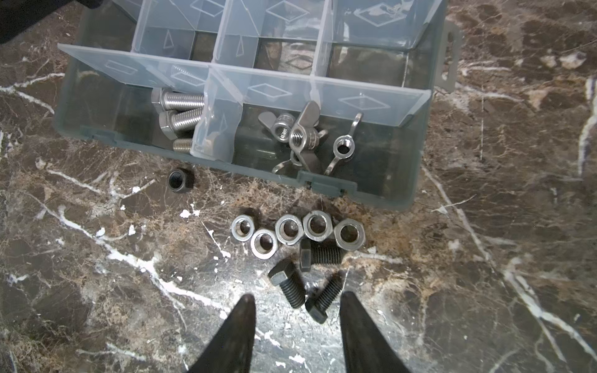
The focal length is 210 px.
To move the view from the black screw @ column 316, row 306 over to the black nut @ column 181, row 177, should the camera pan left or right?
=> Left.
Suppose each object is pasted where the other one was. Is the black screw @ column 316, row 306 now to the left or right of the black nut @ column 181, row 177?
=> Left.
